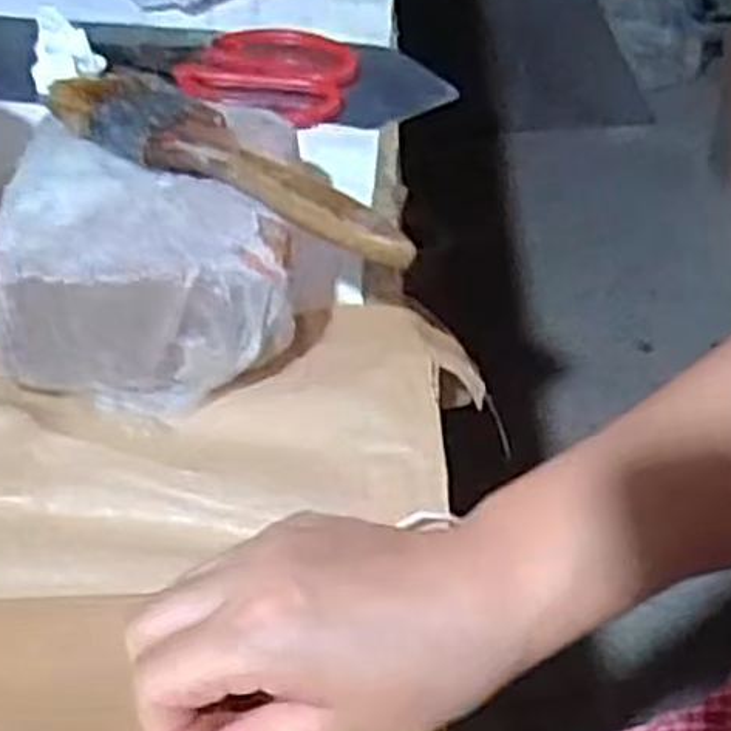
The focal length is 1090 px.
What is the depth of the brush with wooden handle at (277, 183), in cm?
44.6
